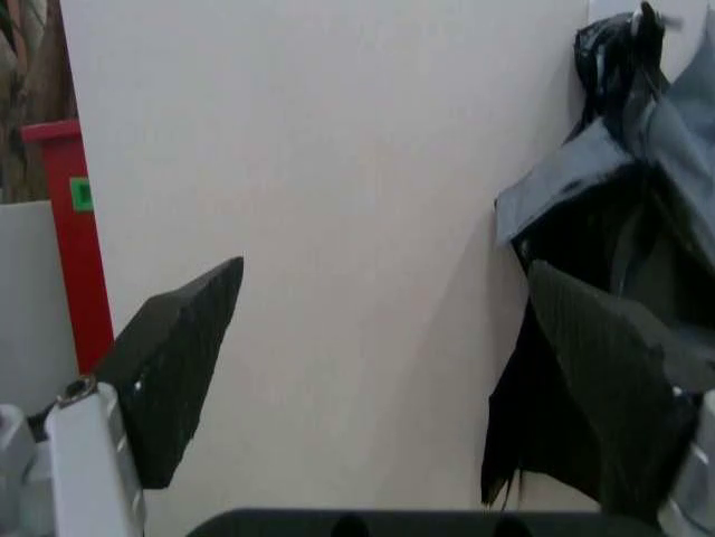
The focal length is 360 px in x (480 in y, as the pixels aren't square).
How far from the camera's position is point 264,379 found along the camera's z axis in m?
0.47

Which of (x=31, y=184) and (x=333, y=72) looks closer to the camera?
(x=333, y=72)

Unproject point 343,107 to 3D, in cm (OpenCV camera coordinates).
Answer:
(-1.4, -13.6, 41.0)

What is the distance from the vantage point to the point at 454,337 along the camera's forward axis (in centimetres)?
46.3

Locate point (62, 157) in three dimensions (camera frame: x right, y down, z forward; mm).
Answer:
(-472, -134, 580)

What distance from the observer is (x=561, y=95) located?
41.1cm

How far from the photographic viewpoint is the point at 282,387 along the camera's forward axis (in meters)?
0.47

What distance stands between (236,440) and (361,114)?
1.164 feet

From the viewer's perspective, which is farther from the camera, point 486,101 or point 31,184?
point 31,184

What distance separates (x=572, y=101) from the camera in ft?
1.35

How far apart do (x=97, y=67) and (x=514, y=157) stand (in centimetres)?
47.4

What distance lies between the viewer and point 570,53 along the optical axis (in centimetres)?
40.2

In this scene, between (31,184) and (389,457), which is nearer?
(389,457)

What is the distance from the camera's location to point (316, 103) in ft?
1.34

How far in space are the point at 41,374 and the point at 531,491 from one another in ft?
2.74

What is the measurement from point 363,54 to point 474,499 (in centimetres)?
46.0

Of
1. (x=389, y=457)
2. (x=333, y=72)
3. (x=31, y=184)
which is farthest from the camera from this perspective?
(x=31, y=184)

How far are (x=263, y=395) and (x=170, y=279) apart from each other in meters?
0.16

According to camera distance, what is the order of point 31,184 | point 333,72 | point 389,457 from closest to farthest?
point 333,72
point 389,457
point 31,184

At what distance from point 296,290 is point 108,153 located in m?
0.24

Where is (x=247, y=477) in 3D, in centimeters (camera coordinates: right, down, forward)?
(-14.9, 21.5, 50.0)

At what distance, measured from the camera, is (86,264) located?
24.02 inches

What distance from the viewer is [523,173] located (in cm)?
42.6
